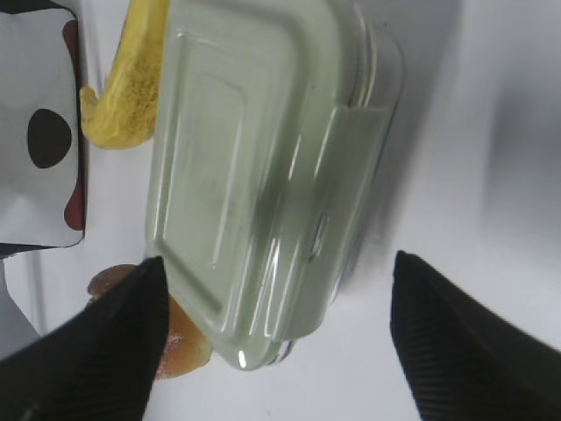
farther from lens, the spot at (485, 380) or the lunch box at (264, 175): lunch box at (264, 175)
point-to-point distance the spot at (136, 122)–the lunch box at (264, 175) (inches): 7.1
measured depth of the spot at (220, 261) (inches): 6.5
